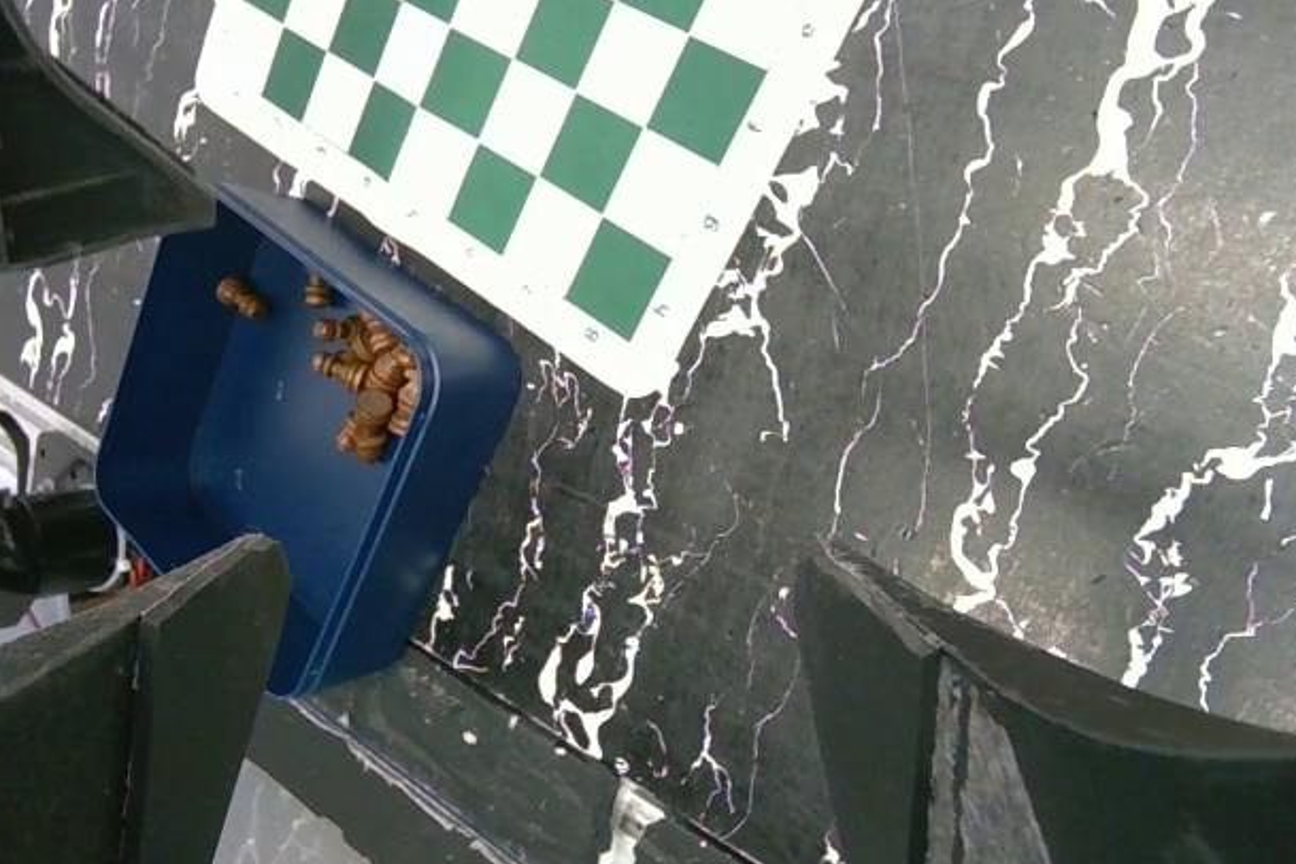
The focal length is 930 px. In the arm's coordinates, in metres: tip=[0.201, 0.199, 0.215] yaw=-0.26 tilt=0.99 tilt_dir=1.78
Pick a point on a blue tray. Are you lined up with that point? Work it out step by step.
Blue tray: pixel (224, 464)
Going straight down, the gripper lands at: (888, 483)
Gap right in the image ≈ -0.358 m
Gap up in the image ≈ -0.002 m
Image right, in the arm's axes = (cos(yaw), sin(yaw)) = (cos(-0.26), sin(-0.26)) = (0.966, -0.257)
Image up, in the arm's axes = (-sin(yaw), cos(yaw)) = (0.257, 0.966)
Move = gap right × image right + gap up × image up = -0.358 × (0.966, -0.257) + (-0.002) × (0.257, 0.966) = (-0.346, 0.090) m
New position = tip + move = (0.201, 0.199) + (-0.346, 0.090) = (-0.145, 0.289) m
Length of the move = √((-0.346)² + 0.090²) = 0.358 m
Lined up (within 0.02 m)? 0.358 ≥ 0.02, so no
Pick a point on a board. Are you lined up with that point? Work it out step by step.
Board: pixel (530, 86)
Going straight down, the gripper lands at: (888, 483)
Gap right in the image ≈ -0.145 m
Gap up in the image ≈ 0.161 m
Image right, in the arm's axes = (cos(yaw), sin(yaw)) = (cos(-0.26), sin(-0.26)) = (0.966, -0.257)
Image up, in the arm's axes = (-sin(yaw), cos(yaw)) = (0.257, 0.966)
Move = gap right × image right + gap up × image up = -0.145 × (0.966, -0.257) + 0.161 × (0.257, 0.966) = (-0.099, 0.193) m
New position = tip + move = (0.201, 0.199) + (-0.099, 0.193) = (0.102, 0.392) m
Length of the move = √((-0.099)² + 0.193²) = 0.217 m
Lined up (within 0.02 m)? 0.217 ≥ 0.02, so no
